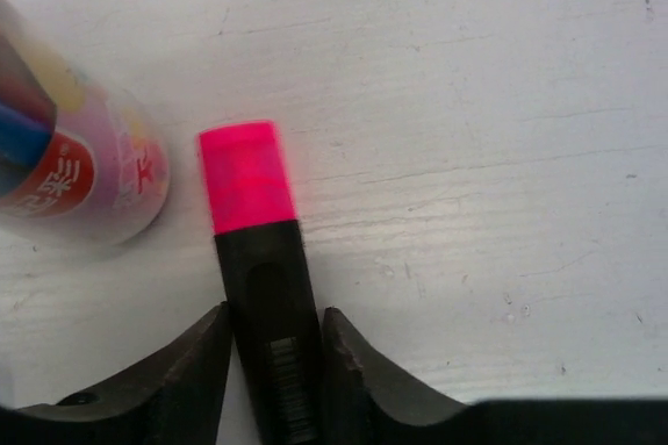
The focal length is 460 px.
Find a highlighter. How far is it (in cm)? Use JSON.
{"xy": [253, 215], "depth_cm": 13.5}
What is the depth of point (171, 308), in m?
0.153
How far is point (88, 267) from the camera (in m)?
0.153
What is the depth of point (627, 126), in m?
0.152
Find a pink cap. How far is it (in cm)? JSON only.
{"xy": [241, 155], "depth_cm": 13.6}
